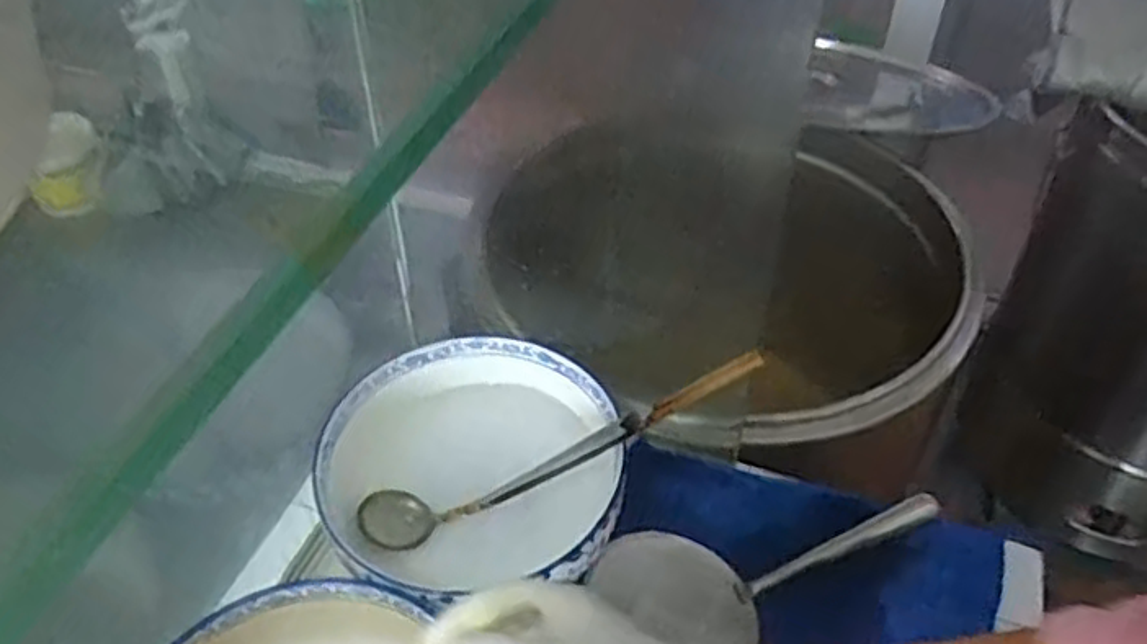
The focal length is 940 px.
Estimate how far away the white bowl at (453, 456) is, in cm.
73.6
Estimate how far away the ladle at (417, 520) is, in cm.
71.1
